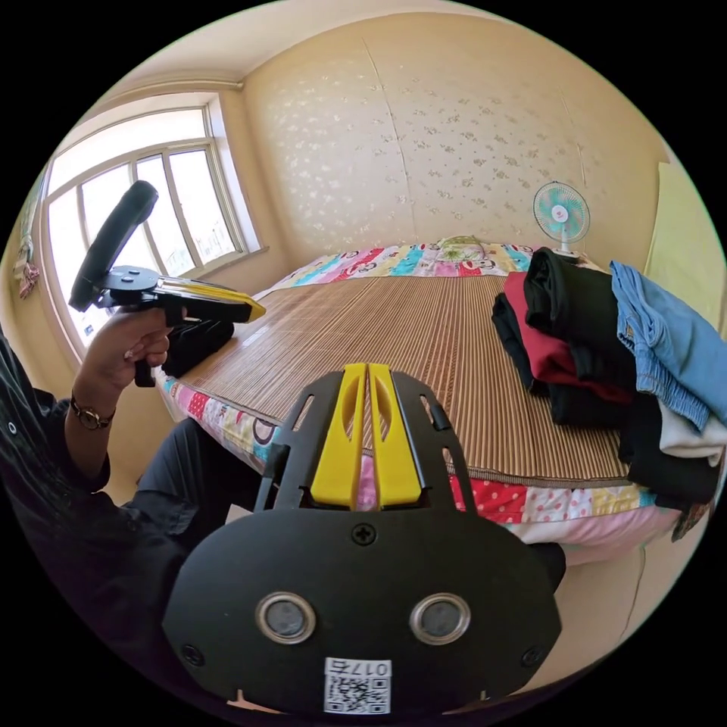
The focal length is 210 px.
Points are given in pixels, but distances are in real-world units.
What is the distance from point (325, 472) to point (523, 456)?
25.3 cm

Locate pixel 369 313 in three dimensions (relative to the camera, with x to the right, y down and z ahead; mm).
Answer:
(16, -159, 576)

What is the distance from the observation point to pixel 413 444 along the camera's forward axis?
7.4 centimetres

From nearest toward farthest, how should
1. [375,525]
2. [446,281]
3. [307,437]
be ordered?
[375,525]
[307,437]
[446,281]

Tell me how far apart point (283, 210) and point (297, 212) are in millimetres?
148

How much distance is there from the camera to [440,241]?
1145 millimetres

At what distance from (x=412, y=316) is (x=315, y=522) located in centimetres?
53.2

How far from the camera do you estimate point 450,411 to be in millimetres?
278

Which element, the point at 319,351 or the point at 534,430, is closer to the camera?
the point at 534,430

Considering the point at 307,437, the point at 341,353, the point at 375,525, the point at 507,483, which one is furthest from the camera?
the point at 341,353

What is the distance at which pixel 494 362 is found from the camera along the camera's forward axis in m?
0.336

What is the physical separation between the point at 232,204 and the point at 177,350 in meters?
1.549

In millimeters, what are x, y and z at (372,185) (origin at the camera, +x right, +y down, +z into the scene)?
(53, -1223, 1089)

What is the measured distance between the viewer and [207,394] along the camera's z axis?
1.390 feet

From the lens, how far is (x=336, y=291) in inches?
30.70

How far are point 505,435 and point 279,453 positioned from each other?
26.9cm

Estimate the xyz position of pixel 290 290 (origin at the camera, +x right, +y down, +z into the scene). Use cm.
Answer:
(-37.2, -40.6, 98.9)

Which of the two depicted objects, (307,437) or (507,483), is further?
(507,483)

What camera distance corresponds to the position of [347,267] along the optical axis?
1074mm

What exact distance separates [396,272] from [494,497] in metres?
0.871

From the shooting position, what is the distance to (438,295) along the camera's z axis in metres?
0.598

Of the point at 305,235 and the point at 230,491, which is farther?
the point at 305,235

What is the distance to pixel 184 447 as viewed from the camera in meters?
0.341
